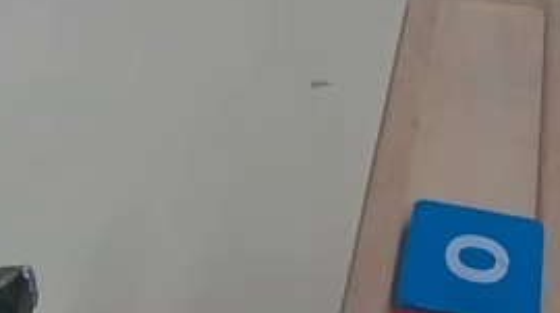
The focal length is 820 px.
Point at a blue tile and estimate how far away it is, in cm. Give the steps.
Location: (473, 262)
Edge pixels: (402, 250), (541, 276)
Apparent size = sqrt((541 - 402)**2 + (276 - 250)**2) = 141 px
Physical size ~ 3.1 cm
Depth = focal length * physical size / apparent size = 820 * 3.1 / 141 = 18.0 cm
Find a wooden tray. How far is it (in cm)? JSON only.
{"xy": [500, 121], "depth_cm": 22.1}
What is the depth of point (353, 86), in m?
0.24
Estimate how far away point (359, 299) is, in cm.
18.4
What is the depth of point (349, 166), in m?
0.22
